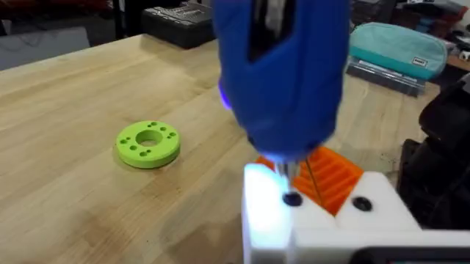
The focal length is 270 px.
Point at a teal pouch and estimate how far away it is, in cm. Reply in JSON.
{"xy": [389, 45], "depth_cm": 69.3}
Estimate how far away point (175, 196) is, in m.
0.341
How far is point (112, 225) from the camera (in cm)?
29.7
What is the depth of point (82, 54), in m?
0.603
